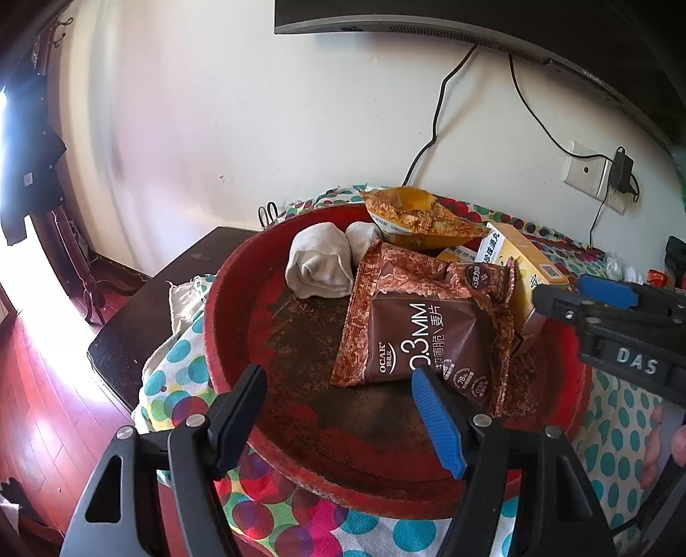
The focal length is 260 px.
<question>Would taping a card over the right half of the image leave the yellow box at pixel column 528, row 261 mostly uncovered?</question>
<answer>no</answer>
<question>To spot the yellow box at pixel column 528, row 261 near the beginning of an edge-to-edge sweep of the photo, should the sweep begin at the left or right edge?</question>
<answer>right</answer>
